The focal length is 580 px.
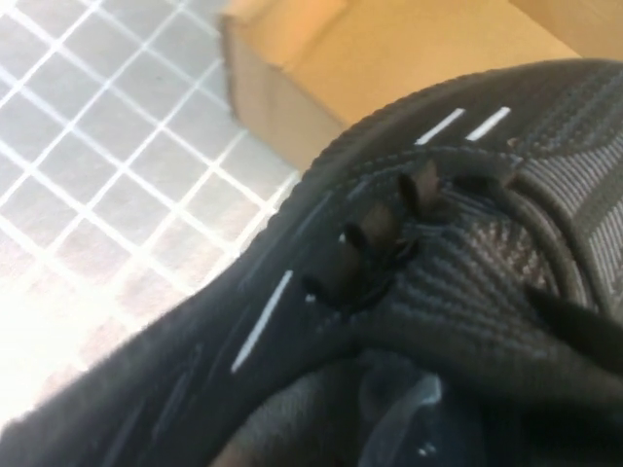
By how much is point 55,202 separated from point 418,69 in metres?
0.269

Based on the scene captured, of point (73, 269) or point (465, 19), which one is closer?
point (73, 269)

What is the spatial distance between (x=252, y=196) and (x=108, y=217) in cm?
9.9

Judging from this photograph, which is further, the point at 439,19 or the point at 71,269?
the point at 439,19

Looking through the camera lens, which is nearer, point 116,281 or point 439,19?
point 116,281

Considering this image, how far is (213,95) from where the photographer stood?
1.385 feet

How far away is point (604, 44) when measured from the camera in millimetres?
417

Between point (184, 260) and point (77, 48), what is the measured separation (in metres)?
0.174

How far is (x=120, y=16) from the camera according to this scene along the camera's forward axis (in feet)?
1.412

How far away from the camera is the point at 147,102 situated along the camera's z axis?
419 millimetres

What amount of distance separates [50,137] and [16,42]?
0.077 m

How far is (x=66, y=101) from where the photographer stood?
0.416 m

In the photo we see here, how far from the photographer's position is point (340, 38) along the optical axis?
1.385 feet

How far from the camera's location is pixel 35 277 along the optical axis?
0.393m

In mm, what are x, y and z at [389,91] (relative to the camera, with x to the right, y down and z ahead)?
(61, -105, 415)

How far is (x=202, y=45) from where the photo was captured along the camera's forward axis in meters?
0.429

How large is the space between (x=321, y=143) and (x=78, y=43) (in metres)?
0.219

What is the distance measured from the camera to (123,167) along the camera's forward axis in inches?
16.11

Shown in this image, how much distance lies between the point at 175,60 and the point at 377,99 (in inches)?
5.83

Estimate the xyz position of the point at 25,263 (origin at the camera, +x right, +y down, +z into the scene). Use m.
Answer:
(-0.185, 0.015, 0.394)

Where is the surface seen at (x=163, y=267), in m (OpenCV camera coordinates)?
(-0.095, 0.018, 0.398)
